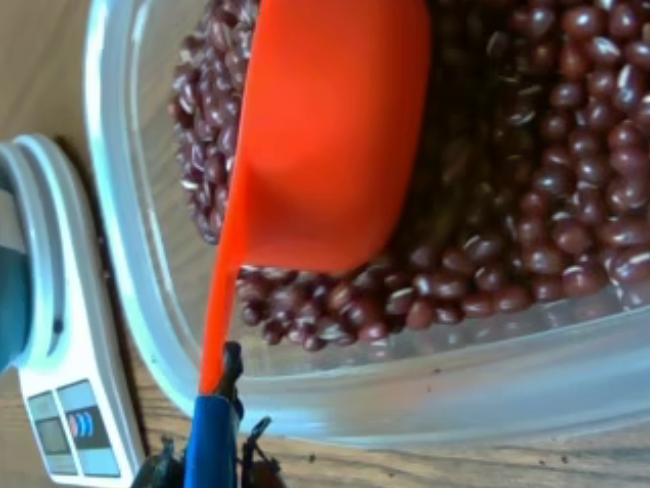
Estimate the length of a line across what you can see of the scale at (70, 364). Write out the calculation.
Actual span ~ 21.2 cm
Edges: (22, 138), (95, 487)
Apparent span = sqrt((95 - 22)**2 + (487 - 138)**2) = 357 px
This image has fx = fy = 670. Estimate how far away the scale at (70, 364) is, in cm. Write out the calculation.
Depth = focal length * actual span / apparent span = 670 * 21.2 / 357 = 39.8 cm
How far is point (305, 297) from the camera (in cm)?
15.3
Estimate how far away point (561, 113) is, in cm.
12.0
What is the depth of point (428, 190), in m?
0.14
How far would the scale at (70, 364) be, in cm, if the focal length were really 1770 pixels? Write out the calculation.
Depth = focal length * actual span / apparent span = 1770 * 21.2 / 357 = 105.1 cm
